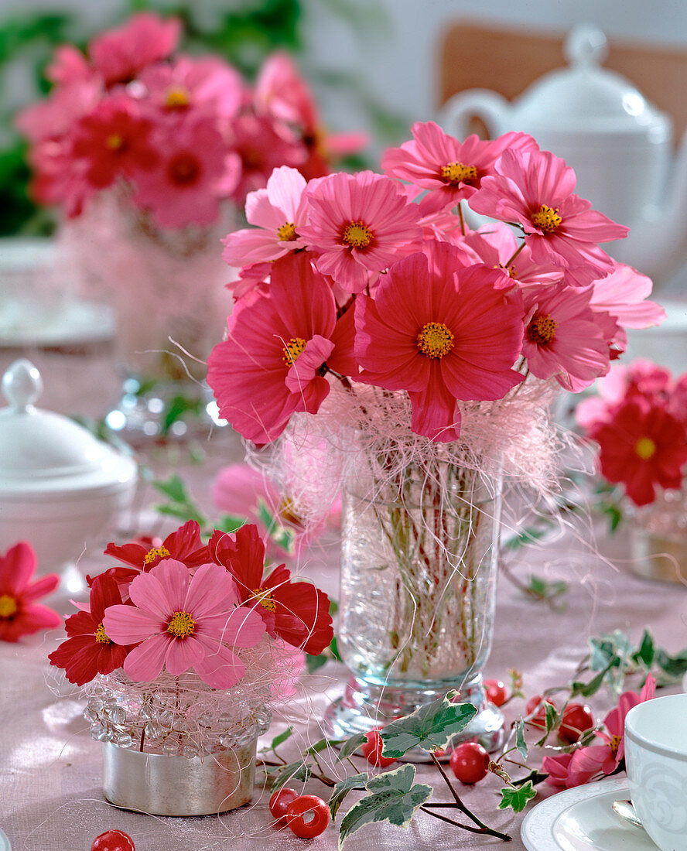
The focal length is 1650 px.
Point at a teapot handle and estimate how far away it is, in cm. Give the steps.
Location: (473, 110)
Edges: (439, 117), (509, 107)
Span in the image = sqrt((509 - 439)**2 + (117 - 107)**2) = 71 px
Actual span ~ 5.6 cm
Distance = focal length * actual span / span in the image = 1650 * 5.6 / 71 = 130.1 cm
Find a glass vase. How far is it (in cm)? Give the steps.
Location: (416, 589)
Edges: (411, 756), (422, 459)
Span in the image = sqrt((422 - 411)**2 + (756 - 459)**2) = 297 px
Actual span ~ 12.6 cm
Distance = focal length * actual span / span in the image = 1650 * 12.6 / 297 = 70.0 cm
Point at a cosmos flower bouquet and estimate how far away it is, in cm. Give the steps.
Location: (421, 368)
Edges: (378, 705), (446, 134)
Span in the image = sqrt((446 - 378)**2 + (705 - 134)**2) = 575 px
Actual span ~ 23.5 cm
Distance = focal length * actual span / span in the image = 1650 * 23.5 / 575 = 67.4 cm
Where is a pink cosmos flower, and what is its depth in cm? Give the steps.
Location: (440, 336)
Edges: (426, 244), (454, 439)
Span in the image = sqrt((454 - 426)**2 + (439 - 244)**2) = 197 px
Actual span ~ 7.7 cm
Distance = focal length * actual span / span in the image = 1650 * 7.7 / 197 = 64.5 cm
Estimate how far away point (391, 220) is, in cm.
65.5
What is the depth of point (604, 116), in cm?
114.7
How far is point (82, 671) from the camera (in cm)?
64.1
